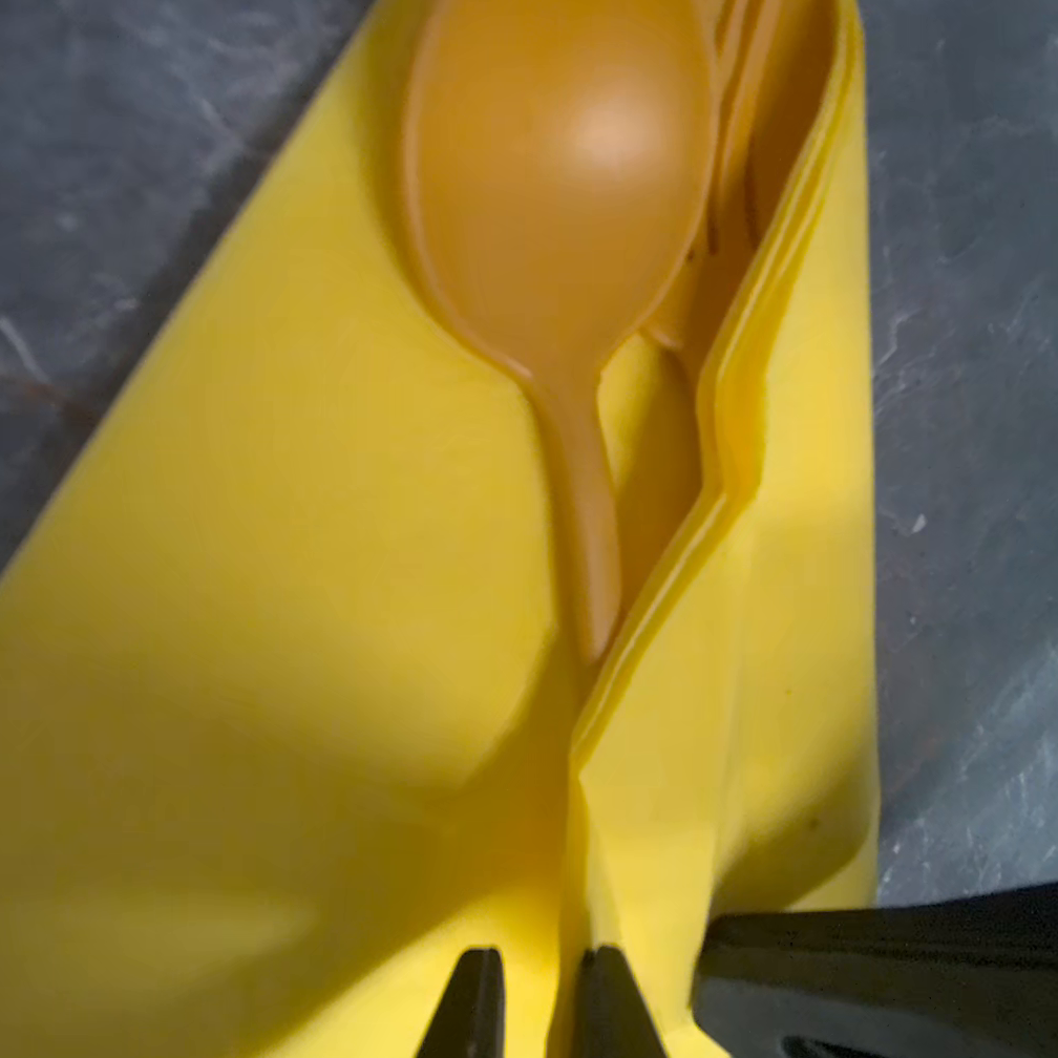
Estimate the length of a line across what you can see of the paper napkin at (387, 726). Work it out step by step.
True span ~ 11.0 cm
Edge pixels: (49, 505), (701, 932)
Span in the image = sqrt((701 - 49)**2 + (932 - 505)**2) = 779 px
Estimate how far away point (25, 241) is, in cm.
6.6
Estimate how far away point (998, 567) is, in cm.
17.3
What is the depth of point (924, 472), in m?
0.15
